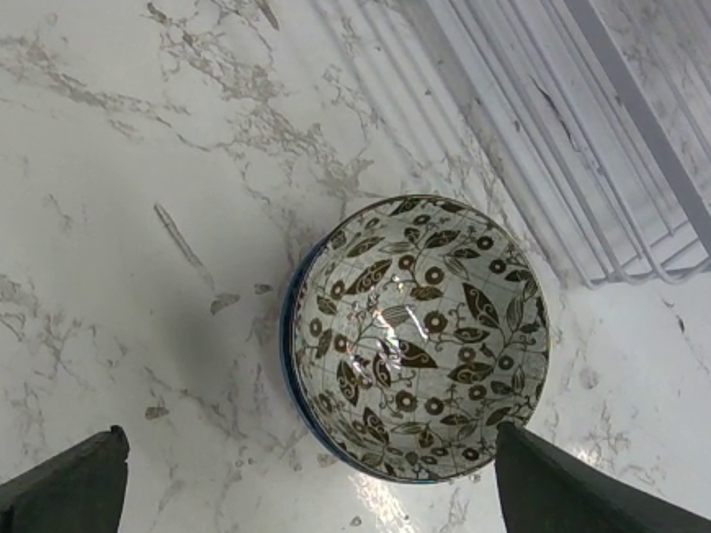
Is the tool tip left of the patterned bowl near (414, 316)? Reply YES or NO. YES.
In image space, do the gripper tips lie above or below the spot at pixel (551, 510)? The gripper tips appear above the spot at pixel (551, 510) in the photo.
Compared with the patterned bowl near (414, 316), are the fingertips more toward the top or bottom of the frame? The fingertips are nearer the bottom of the frame than the patterned bowl near (414, 316).
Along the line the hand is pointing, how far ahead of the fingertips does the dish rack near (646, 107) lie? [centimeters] About 16.3 centimeters along the axis.
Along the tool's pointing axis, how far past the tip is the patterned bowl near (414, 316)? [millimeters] Approximately 132 millimeters.
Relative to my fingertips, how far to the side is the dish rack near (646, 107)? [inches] Something like 5.3 inches right.
